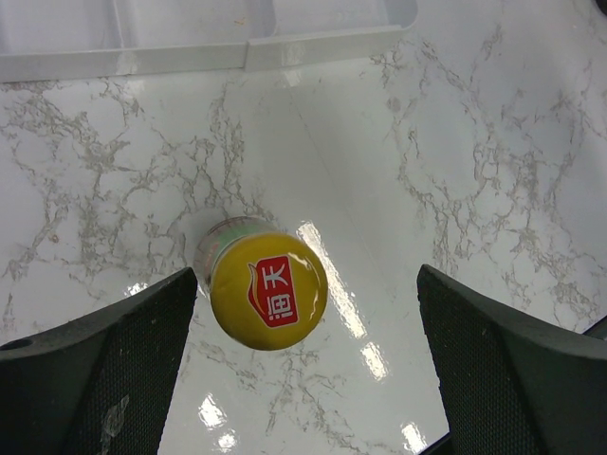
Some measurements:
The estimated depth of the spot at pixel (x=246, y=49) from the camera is 25.7cm.
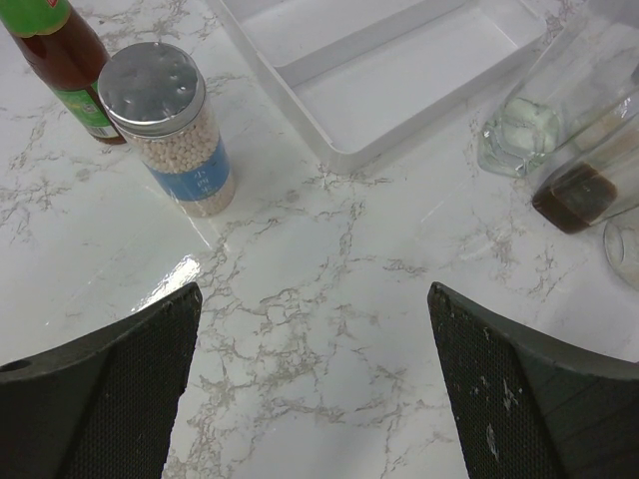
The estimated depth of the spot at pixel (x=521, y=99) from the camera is 34.9cm.
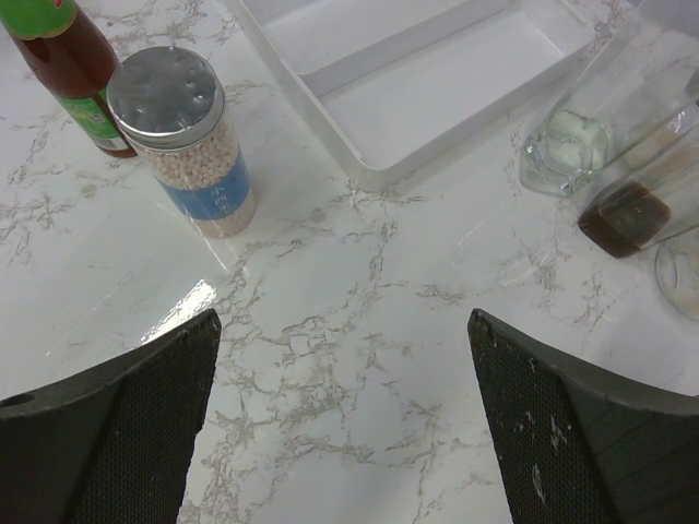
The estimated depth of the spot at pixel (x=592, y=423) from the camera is 7.4cm.
